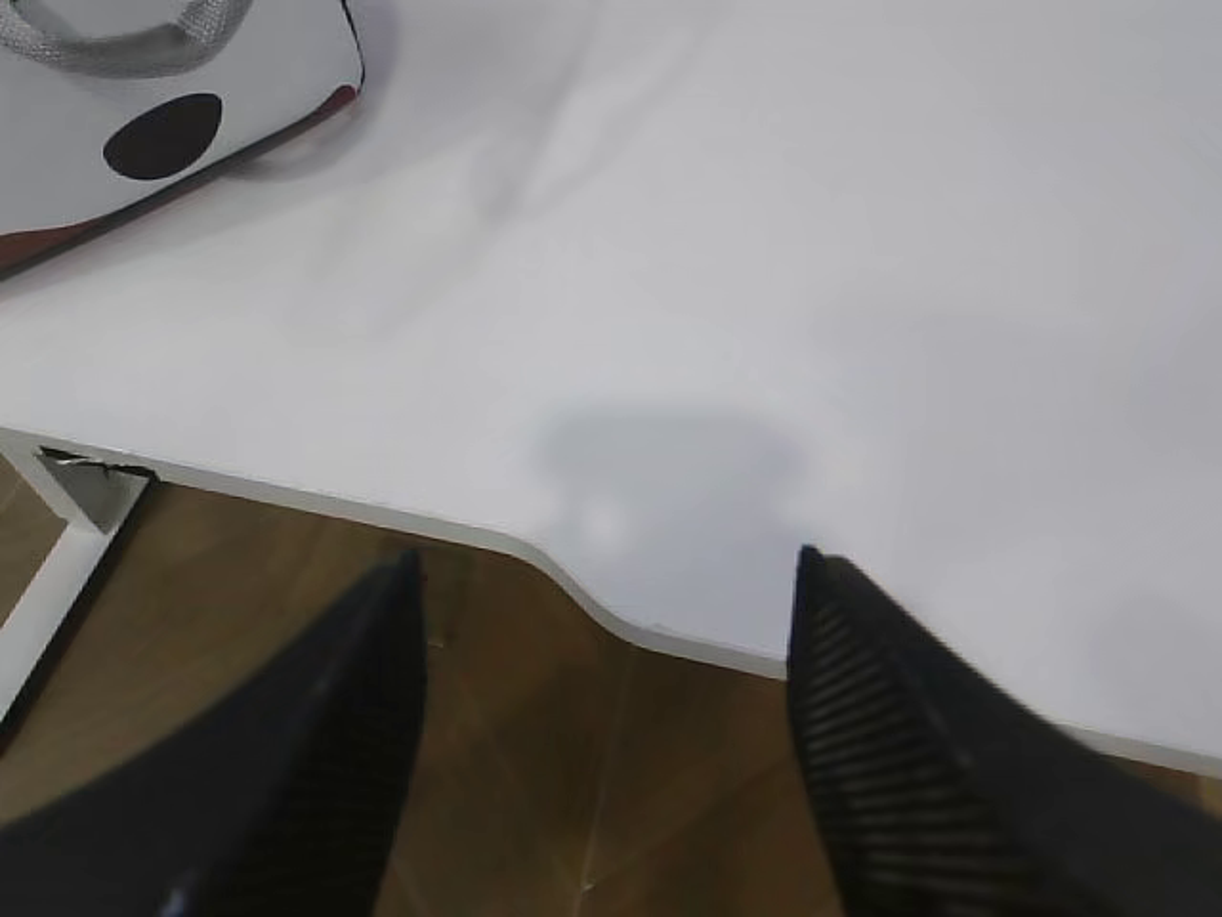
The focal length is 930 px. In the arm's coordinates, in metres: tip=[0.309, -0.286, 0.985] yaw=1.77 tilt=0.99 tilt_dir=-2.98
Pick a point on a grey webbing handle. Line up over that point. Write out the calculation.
Grey webbing handle: at (180, 46)
Going straight down, the gripper lands at: (563, 855)
Offset right in the image ~ -0.132 m
Offset up in the image ~ 0.233 m
Image right, in the arm's axes = (cos(yaw), sin(yaw)) = (cos(1.77), sin(1.77)) = (-0.198, 0.980)
Image up, in the arm's axes = (-sin(yaw), cos(yaw)) = (-0.980, -0.198)
Move = offset right * image right + offset up * image up = -0.132 * (-0.198, 0.980) + 0.233 * (-0.980, -0.198) = (-0.202, -0.175) m
Target = tip + move = (0.309, -0.286) + (-0.202, -0.175) = (0.107, -0.461) m
Distance to move = sqrt((-0.202)**2 + (-0.175)**2) = 0.267 m
Already lined up (within 0.02 m)? 0.267 >= 0.02, so no
